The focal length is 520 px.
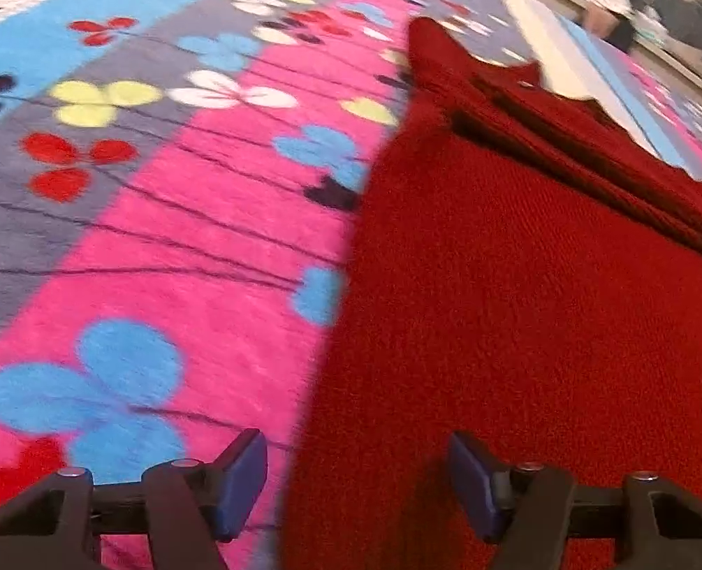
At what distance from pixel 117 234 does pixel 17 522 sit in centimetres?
15.9

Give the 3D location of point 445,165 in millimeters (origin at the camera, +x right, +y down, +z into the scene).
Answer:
(63, -80, 338)

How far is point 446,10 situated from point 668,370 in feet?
2.278

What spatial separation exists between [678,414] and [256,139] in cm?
29.7

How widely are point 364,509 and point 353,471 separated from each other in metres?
0.014

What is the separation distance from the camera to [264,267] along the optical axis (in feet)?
0.751

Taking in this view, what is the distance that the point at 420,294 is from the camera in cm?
24.3

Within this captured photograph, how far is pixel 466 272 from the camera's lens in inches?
10.47

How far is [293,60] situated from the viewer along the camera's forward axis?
400 mm

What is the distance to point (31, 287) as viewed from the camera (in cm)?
17.5

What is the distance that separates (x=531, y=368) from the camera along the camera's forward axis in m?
0.234

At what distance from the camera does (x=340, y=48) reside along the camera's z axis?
459 millimetres

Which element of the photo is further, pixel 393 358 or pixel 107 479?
pixel 393 358

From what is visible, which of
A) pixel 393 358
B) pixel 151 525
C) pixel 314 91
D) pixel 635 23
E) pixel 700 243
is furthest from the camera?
pixel 635 23

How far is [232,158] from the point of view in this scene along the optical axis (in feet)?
0.899

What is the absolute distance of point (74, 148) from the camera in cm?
23.5

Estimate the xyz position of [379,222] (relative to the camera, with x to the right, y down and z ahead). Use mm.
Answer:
(15, -32, 266)

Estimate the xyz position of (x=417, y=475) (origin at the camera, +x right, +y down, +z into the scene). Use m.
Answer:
(0.023, 0.066, 0.172)

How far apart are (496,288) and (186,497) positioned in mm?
214

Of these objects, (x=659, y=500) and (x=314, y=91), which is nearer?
(x=659, y=500)

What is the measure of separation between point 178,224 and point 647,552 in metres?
0.216

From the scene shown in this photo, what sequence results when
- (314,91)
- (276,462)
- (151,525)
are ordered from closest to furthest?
(151,525), (276,462), (314,91)
